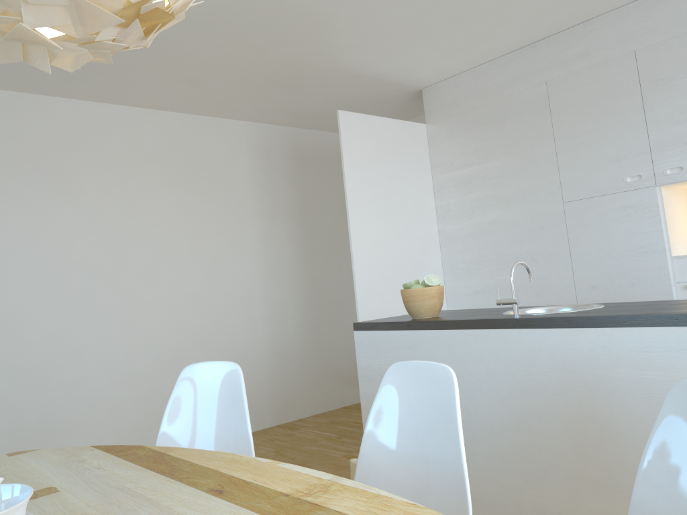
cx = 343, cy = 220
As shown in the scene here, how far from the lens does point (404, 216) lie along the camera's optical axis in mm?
4588

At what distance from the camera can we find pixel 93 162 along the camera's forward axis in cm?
444

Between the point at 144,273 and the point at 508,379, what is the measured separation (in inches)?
124

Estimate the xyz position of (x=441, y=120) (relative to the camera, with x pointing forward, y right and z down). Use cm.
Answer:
(480, 79, -81)

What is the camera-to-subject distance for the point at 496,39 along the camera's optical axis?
13.3 ft

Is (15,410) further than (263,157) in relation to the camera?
No

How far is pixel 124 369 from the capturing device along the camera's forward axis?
4.36m

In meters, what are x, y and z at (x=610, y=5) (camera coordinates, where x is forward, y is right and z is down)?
(3.69, 1.66, -1.34)

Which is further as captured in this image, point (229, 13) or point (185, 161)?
point (185, 161)

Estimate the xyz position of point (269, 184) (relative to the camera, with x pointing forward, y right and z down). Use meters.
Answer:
(5.46, -0.68, -0.33)

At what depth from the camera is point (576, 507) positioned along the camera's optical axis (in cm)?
206

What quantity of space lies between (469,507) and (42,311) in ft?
11.6

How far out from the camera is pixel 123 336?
4.39 m

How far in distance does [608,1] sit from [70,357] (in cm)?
423

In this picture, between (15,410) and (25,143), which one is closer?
(15,410)

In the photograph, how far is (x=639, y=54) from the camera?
3.64 m

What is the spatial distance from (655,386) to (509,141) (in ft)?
8.88

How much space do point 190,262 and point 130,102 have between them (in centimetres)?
134

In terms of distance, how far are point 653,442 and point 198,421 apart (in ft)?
5.16

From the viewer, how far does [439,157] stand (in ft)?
15.8

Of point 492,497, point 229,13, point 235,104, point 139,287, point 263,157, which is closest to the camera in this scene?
point 492,497

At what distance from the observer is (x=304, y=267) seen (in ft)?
18.3

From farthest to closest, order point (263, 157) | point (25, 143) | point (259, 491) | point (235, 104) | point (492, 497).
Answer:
point (263, 157) > point (235, 104) > point (25, 143) > point (492, 497) > point (259, 491)
